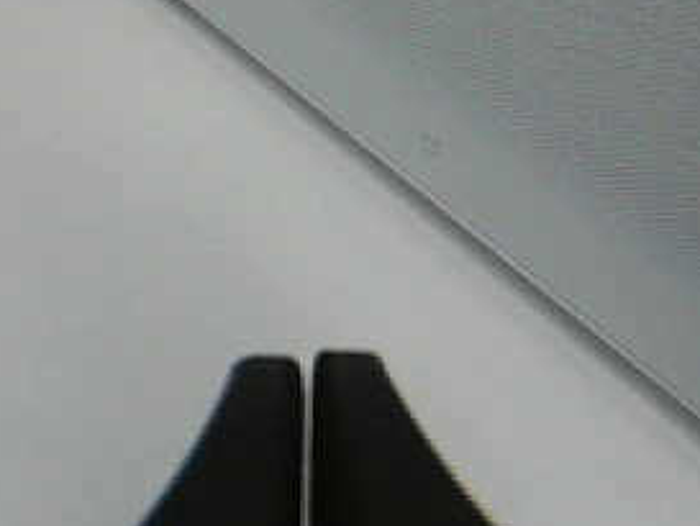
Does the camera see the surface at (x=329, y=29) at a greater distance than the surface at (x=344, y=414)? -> Yes.
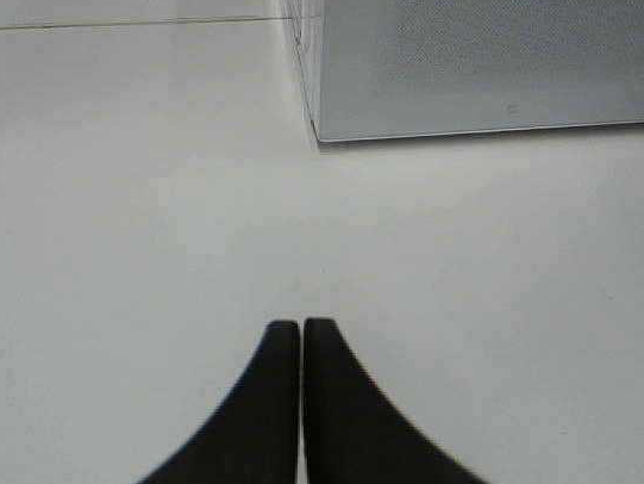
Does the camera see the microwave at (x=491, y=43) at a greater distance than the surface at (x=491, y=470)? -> Yes.
